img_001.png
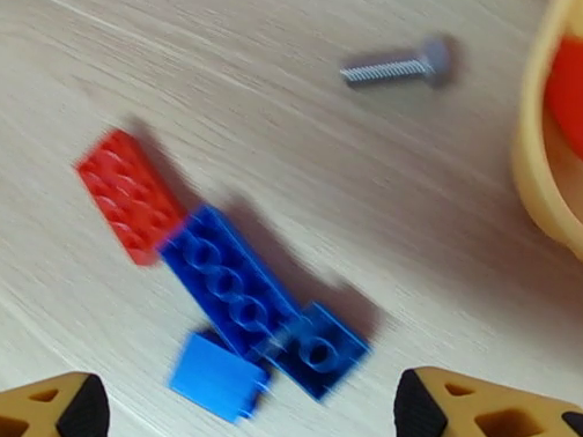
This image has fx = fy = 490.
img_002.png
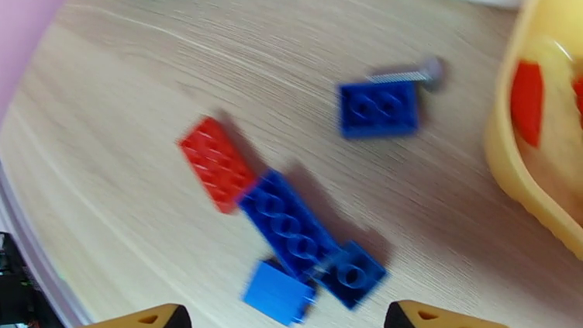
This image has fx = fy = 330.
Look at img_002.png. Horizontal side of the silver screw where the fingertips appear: left
